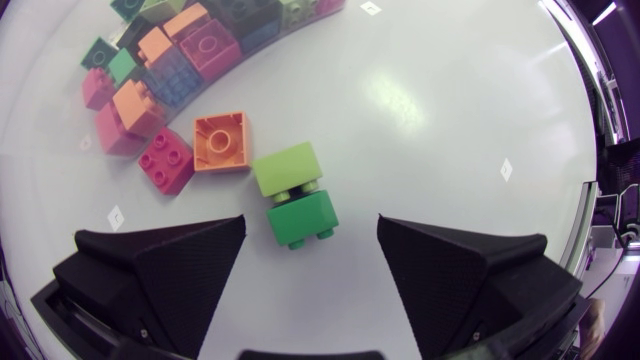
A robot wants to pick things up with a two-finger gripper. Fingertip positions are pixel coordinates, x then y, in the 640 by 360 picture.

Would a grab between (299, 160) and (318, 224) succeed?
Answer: No

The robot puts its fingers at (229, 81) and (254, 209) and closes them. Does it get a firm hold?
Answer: No

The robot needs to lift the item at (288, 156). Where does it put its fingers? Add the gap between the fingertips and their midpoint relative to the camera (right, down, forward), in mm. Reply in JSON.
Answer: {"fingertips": [[252, 210], [340, 183]], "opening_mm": 55, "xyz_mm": [-8, 20, 132]}

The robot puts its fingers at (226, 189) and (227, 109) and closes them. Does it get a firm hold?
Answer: Yes

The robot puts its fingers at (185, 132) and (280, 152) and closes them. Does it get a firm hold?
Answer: No

